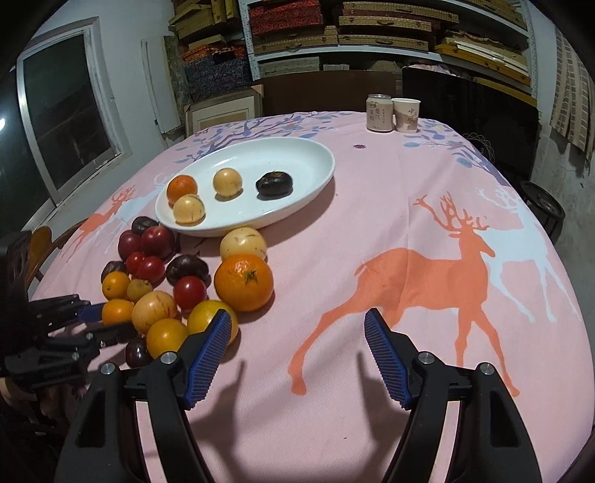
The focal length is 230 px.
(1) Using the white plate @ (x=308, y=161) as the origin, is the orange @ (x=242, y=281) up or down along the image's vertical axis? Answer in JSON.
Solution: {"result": "down"}
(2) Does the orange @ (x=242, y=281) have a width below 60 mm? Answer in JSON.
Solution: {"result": true}
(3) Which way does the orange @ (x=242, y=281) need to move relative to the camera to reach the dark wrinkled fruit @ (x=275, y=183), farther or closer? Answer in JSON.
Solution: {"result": "farther"}
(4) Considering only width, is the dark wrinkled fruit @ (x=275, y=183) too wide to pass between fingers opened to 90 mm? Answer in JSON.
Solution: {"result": false}
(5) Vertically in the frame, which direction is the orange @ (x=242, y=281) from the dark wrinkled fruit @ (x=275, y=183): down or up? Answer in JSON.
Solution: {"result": "down"}
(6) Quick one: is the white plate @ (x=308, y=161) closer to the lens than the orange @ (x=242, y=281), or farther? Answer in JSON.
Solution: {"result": "farther"}
